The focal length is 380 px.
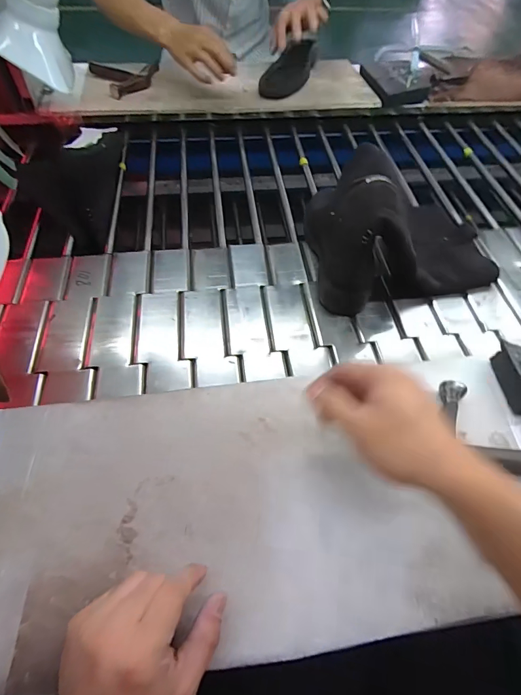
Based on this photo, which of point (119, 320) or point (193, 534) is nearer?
point (193, 534)

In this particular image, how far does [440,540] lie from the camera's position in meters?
0.350

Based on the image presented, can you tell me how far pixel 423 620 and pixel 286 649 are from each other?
118 mm

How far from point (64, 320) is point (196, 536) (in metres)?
0.368

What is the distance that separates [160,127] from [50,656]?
928 mm

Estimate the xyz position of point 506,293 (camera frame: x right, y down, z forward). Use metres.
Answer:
(0.398, -0.087, 0.617)

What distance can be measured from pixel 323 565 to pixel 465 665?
8.81 inches

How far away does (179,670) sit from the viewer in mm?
268

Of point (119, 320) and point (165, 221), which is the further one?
point (165, 221)

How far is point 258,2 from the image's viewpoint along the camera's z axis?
3.868 ft

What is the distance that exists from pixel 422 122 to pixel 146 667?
111.7 cm

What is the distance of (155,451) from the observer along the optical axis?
39.1cm

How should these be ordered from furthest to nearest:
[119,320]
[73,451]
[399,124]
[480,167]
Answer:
[399,124]
[480,167]
[119,320]
[73,451]

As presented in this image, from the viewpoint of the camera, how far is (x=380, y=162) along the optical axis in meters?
0.503

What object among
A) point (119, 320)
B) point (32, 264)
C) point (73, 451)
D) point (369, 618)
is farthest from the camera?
point (32, 264)

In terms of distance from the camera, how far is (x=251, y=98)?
0.894m

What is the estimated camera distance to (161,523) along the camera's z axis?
35.4 centimetres

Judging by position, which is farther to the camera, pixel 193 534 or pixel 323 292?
pixel 323 292

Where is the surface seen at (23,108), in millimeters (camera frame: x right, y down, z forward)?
(-482, -486, 777)

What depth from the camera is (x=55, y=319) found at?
555 mm

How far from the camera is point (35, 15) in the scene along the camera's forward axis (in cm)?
59.9

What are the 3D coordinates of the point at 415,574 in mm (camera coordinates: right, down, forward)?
(138, 203, 341)

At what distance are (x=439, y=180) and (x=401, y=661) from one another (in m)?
0.827
